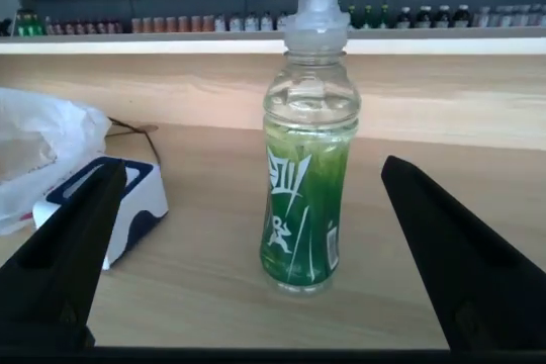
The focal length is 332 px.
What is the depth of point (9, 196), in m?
0.37
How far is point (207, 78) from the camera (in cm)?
61.9
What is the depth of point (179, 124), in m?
0.67
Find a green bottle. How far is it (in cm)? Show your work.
Location: (307, 192)
Edge pixels: (266, 145), (350, 146)
Size in the image = sqrt((350 - 266)^2 + (146 - 145)^2) = 84 px
Actual size ≈ 5.8 cm
Distance from the camera = focal length * actual size / size in the image = 332 * 5.8 / 84 = 22.9 cm
